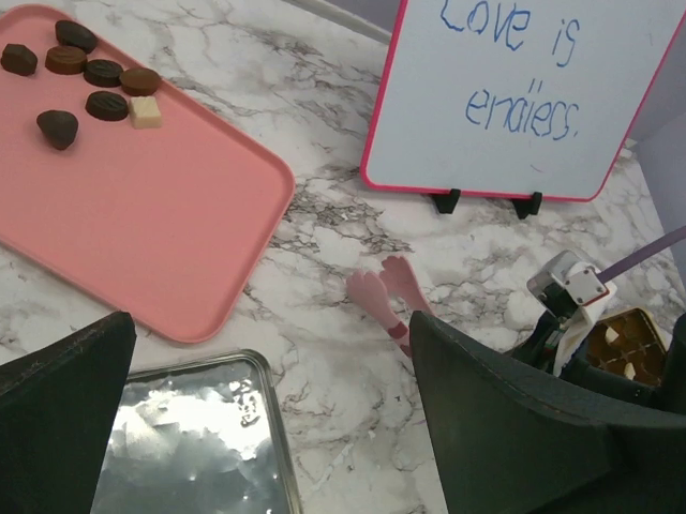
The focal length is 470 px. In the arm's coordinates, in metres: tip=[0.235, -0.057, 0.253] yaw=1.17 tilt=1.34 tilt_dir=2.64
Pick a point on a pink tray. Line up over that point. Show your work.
Pink tray: pixel (145, 211)
Where the gripper would land: (151, 416)
Error right in the picture: about -0.028 m
Error up in the picture: about 0.171 m
Picture right, in the arm's axes = (cos(yaw), sin(yaw)) = (cos(1.17), sin(1.17)) = (0.390, 0.921)
Picture up, in the arm's axes = (-sin(yaw), cos(yaw)) = (-0.921, 0.390)
Move = error right * picture right + error up * picture up = -0.028 * (0.390, 0.921) + 0.171 * (-0.921, 0.390) = (-0.168, 0.041) m
Target = tip + move = (0.235, -0.057) + (-0.168, 0.041) = (0.067, -0.016) m
Distance to move = sqrt((-0.168)^2 + 0.041^2) = 0.173 m
Lined up to begin with (within 0.02 m)? 0.173 >= 0.02, so no
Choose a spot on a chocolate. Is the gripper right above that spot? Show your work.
Chocolate: pixel (106, 104)
Where the gripper would land: (151, 416)
Error right in the picture: about -0.075 m
Error up in the picture: about 0.262 m
Picture right, in the arm's axes = (cos(yaw), sin(yaw)) = (cos(1.17), sin(1.17)) = (0.390, 0.921)
Picture up, in the arm's axes = (-sin(yaw), cos(yaw)) = (-0.921, 0.390)
Move = error right * picture right + error up * picture up = -0.075 * (0.390, 0.921) + 0.262 * (-0.921, 0.390) = (-0.271, 0.033) m
Target = tip + move = (0.235, -0.057) + (-0.271, 0.033) = (-0.036, -0.024) m
Distance to move = sqrt((-0.271)^2 + 0.033^2) = 0.273 m
Lined up (within 0.02 m)? 0.273 >= 0.02, so no
